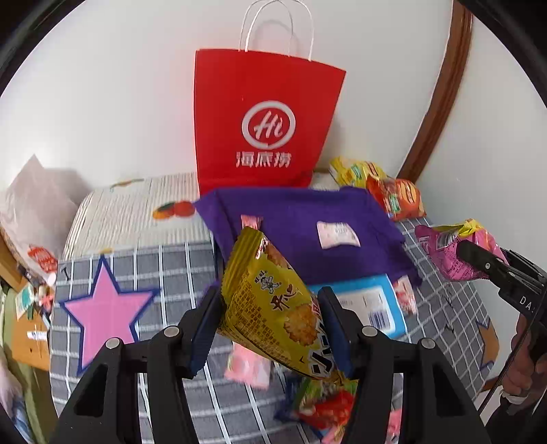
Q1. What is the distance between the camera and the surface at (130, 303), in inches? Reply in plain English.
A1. Around 9.2 in.

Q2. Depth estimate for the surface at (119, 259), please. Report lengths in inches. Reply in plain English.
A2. Depth: 10.4 in.

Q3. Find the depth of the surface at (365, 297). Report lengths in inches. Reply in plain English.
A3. Approximately 9.2 in.

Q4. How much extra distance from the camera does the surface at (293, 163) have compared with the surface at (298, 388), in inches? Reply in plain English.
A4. Looks like 7.4 in.

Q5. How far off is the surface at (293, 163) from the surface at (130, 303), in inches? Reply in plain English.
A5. That's roughly 13.7 in.

